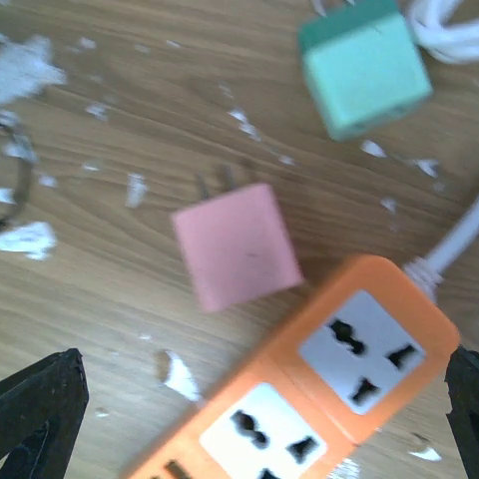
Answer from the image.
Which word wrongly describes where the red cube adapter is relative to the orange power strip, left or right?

Right

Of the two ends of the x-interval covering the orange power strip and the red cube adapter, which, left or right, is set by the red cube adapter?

Left

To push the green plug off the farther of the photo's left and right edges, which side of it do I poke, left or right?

Right

